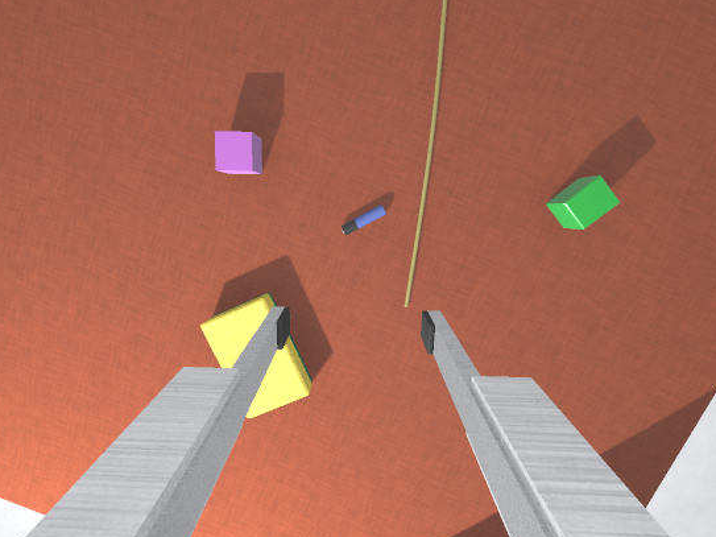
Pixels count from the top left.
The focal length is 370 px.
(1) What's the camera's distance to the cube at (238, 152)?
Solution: 32.4cm or so.
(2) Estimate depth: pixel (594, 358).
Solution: Close to 38.6cm.
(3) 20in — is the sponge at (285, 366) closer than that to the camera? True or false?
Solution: True
